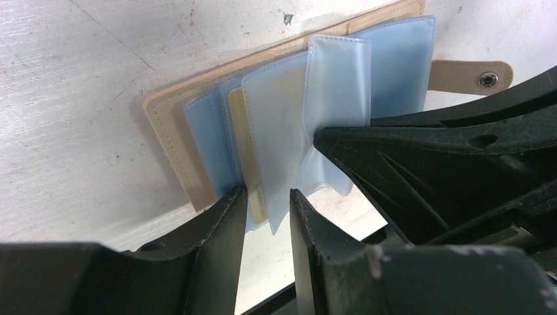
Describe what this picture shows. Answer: Black gripper fingers are at an open tan and light blue wallet with several pockets, lying on a pale, scuffed surface.
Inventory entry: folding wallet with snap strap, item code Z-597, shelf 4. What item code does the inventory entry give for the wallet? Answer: Z-597
Guess how far the spot at pixel (x=127, y=67) is from the lens. (Unit: millimetres) Roughly is fine. Just the number. Answer: 102
Find the distance between the spot at pixel (x=315, y=56) and the camera. (Unit: millimetres) Roughly is fine. Just the number. Answer: 138
Quick one: depth of the spot @ (x=242, y=151) (millimetres)? Roughly is fine. Just the number. Answer: 143
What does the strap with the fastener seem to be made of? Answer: It seems to be made of leather or imitation leather.
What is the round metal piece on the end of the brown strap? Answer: A snap button
